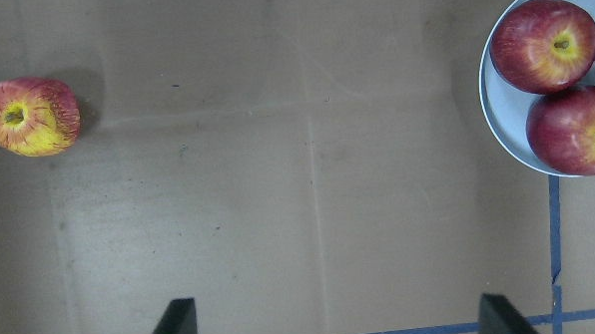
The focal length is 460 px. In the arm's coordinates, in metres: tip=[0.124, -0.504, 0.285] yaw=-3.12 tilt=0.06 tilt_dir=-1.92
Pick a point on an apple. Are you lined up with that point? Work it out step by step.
Apple: at (543, 45)
Where the gripper would land: (309, 186)
Error right in the image ≈ 0.184 m
Error up in the image ≈ 0.119 m
Image right, in the arm's axes = (cos(yaw), sin(yaw)) = (cos(-3.12), sin(-3.12)) = (-1.000, -0.022)
Image up, in the arm's axes = (-sin(yaw), cos(yaw)) = (0.022, -1.000)
Move = error right × image right + error up × image up = 0.184 × (-1.000, -0.022) + 0.119 × (0.022, -1.000) = (-0.181, -0.123) m
Goal = tip + move = (0.124, -0.504) + (-0.181, -0.123) = (-0.057, -0.627) m
Distance to move = √((-0.181)² + (-0.123)²) = 0.219 m
Lined up (within 0.02 m)? 0.219 ≥ 0.02, so no
